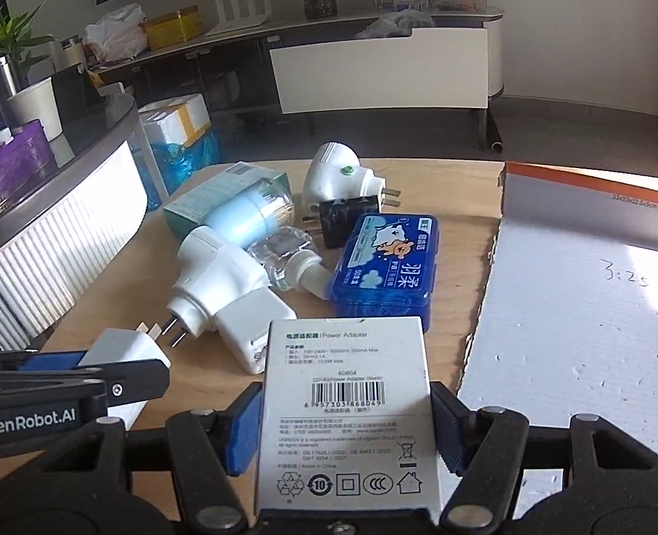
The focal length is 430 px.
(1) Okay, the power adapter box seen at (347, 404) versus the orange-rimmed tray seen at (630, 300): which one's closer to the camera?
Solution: the power adapter box
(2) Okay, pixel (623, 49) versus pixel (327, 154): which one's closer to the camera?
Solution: pixel (327, 154)
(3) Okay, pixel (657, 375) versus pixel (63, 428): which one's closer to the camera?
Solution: pixel (63, 428)
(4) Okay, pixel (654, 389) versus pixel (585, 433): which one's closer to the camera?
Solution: pixel (585, 433)
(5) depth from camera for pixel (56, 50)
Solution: roughly 137.2 cm
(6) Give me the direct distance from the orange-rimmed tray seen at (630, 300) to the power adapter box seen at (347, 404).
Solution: roughly 22.5 cm
